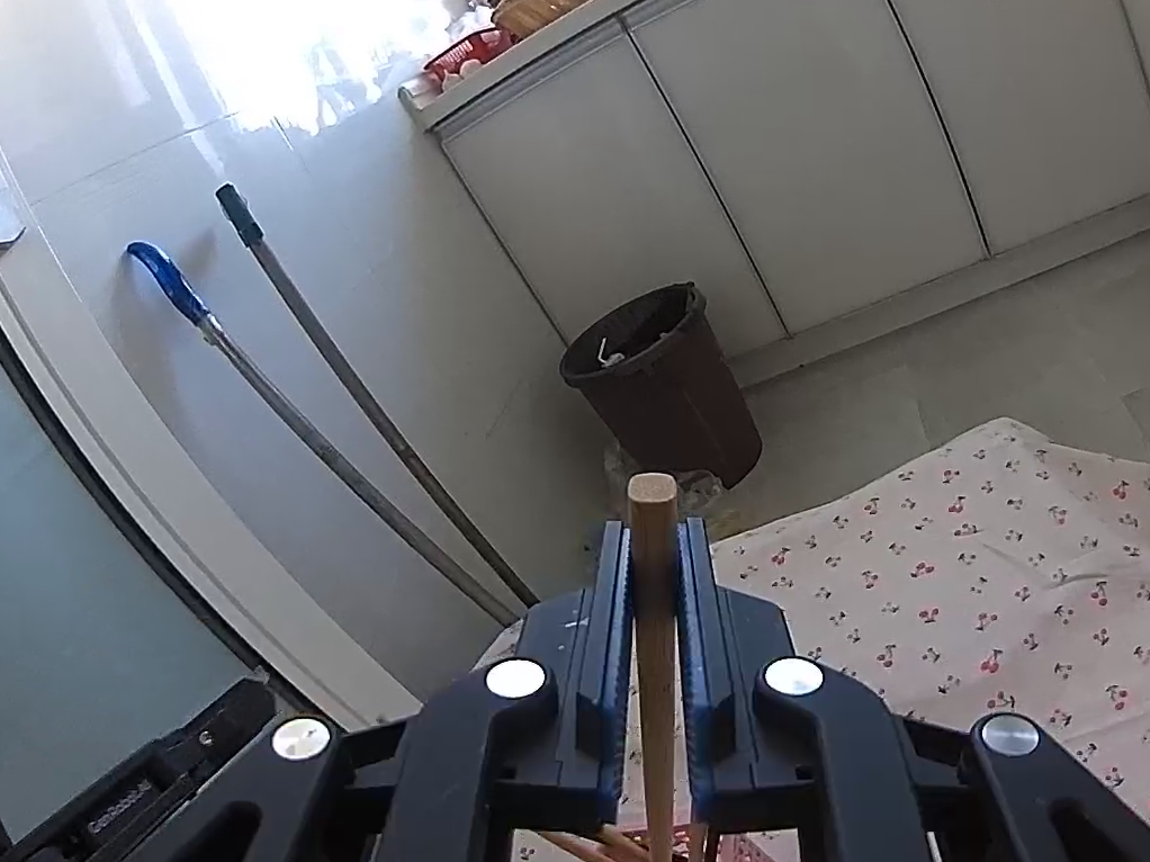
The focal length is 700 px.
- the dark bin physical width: 214 mm.
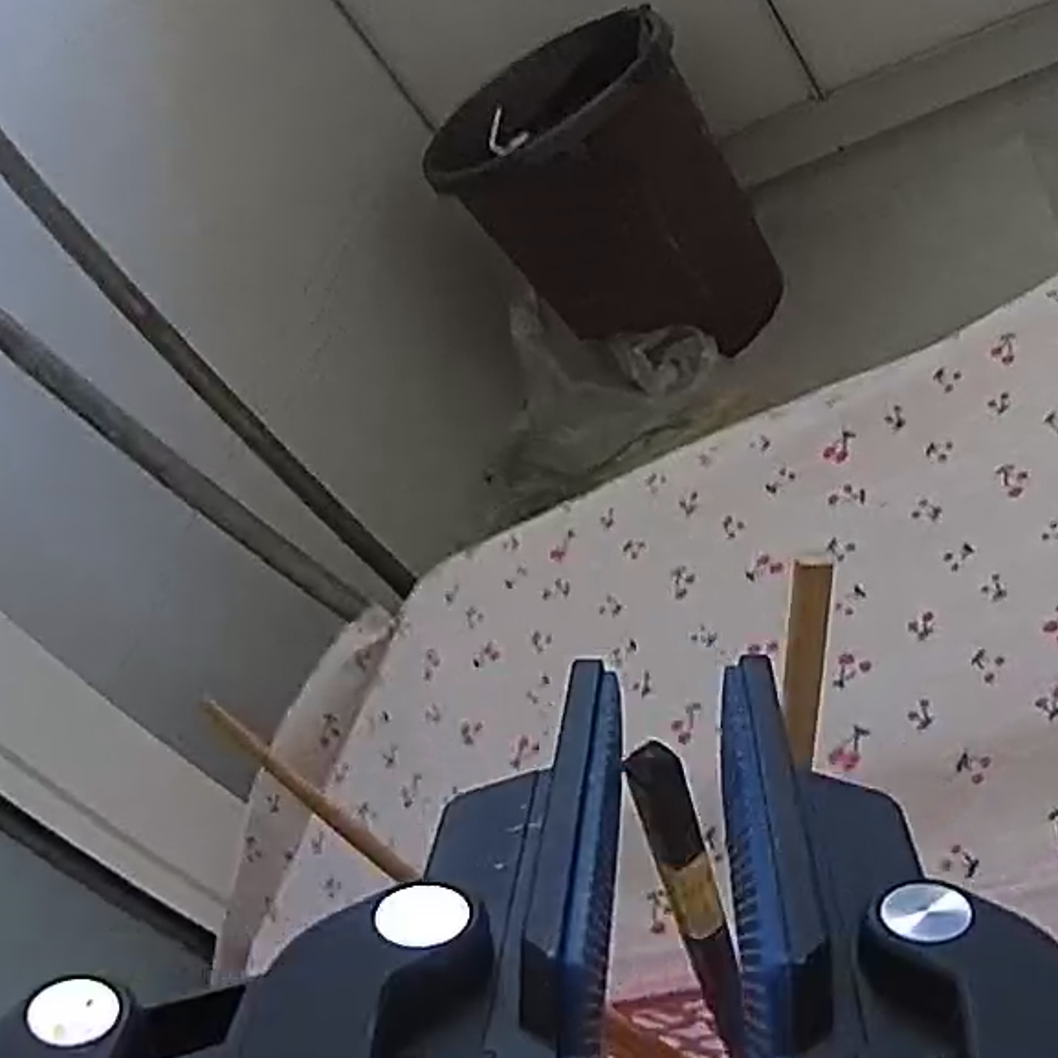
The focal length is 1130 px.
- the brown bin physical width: 215 mm.
